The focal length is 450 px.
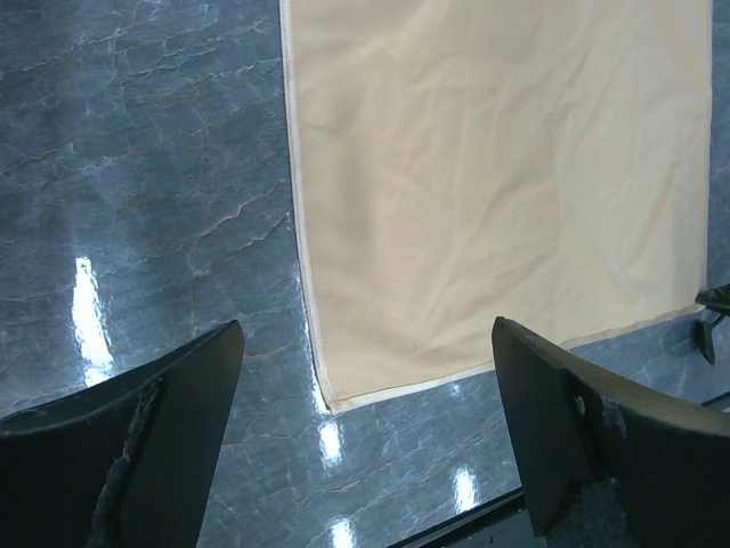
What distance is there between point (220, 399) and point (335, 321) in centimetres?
19.8

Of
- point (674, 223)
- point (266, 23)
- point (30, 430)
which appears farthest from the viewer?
point (674, 223)

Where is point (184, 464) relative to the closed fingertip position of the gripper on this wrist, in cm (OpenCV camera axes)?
(-4.2, 2.5, -4.6)

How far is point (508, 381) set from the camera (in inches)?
5.23

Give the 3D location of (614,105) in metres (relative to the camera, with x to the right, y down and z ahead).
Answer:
(0.239, -0.167, 0.435)

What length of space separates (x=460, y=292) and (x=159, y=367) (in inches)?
11.65

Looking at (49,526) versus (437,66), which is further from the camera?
(437,66)

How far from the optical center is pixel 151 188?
0.266 meters

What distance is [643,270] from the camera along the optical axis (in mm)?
476

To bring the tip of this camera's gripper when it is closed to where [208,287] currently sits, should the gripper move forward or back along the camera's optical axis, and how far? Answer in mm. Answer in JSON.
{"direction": "forward", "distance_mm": 136}

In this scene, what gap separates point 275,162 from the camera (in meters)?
0.297

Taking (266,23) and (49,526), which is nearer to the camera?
(49,526)

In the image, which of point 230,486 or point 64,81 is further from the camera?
point 230,486

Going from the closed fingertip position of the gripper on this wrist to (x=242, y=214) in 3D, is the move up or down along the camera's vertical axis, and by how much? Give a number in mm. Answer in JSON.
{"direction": "up", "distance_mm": 59}

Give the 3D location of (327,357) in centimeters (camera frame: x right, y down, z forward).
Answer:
(-3.1, 5.9, 32.5)

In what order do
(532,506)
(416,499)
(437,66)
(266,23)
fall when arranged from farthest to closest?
(416,499), (437,66), (266,23), (532,506)

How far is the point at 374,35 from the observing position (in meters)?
0.320

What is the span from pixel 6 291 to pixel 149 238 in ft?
0.253

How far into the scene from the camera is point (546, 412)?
10.4 cm

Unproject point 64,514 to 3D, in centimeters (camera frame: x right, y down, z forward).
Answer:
(-4.5, 3.5, 6.4)

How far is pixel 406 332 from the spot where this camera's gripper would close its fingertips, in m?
0.207

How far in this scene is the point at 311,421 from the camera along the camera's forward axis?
32.4 centimetres

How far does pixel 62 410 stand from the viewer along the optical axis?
7.7 cm

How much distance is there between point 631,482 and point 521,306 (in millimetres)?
345

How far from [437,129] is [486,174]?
0.058m

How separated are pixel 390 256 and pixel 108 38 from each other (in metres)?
0.222

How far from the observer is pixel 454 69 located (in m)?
0.351
